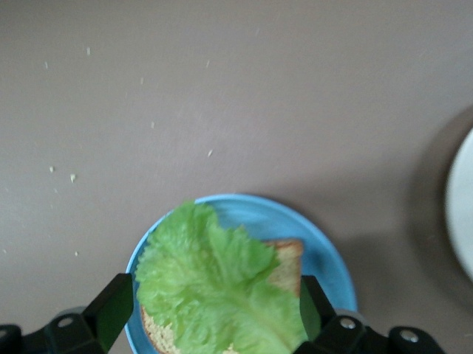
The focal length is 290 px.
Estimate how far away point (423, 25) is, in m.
0.224
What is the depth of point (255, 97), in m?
0.247
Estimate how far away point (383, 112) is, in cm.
23.1
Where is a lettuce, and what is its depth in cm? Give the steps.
Position in the image: (202, 273)
Edge pixels: (174, 332), (271, 247)
Size in the image = √((271 - 174)² + (332 - 247)²) = 129 px
Actual size ≈ 10.5 cm
Depth = focal length × actual size / size in the image = 290 × 10.5 / 129 = 23.6 cm
